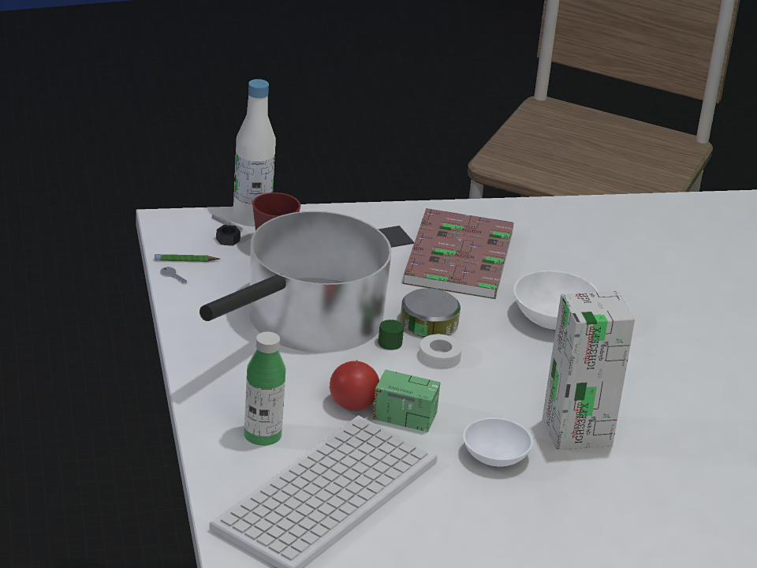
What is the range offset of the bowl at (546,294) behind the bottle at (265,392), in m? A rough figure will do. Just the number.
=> 0.4
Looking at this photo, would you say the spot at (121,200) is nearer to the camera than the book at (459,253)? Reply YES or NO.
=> NO.
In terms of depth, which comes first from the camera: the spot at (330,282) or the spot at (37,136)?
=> spot at (330,282)
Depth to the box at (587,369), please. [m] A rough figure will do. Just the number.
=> 2.5
